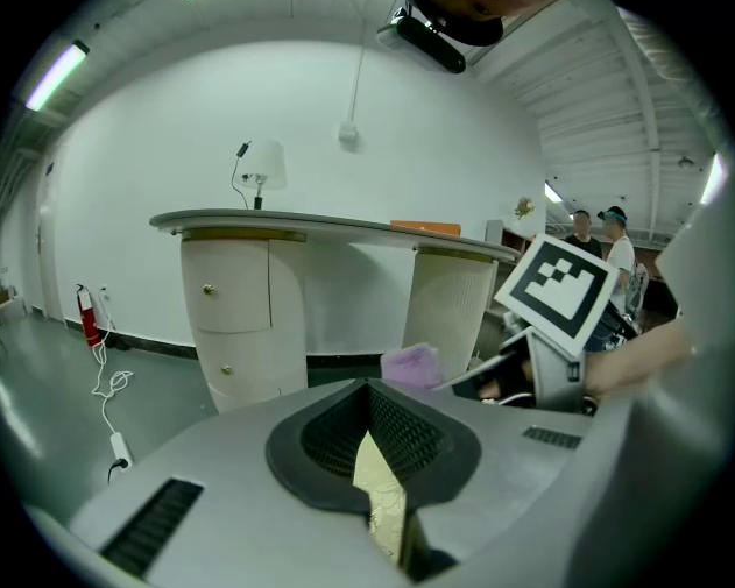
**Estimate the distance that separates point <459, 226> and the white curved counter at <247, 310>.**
70.3 centimetres

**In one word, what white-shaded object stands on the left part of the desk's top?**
Lamp

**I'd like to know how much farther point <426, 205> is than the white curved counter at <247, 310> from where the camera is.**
55.4 centimetres

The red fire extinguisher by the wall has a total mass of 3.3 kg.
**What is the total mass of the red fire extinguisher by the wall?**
3.3 kg

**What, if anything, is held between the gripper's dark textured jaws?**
A flat, pale yellow piece of something is between the jaws.

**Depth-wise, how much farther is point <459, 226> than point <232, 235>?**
24.0 centimetres

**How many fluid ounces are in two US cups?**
16 fluid ounces

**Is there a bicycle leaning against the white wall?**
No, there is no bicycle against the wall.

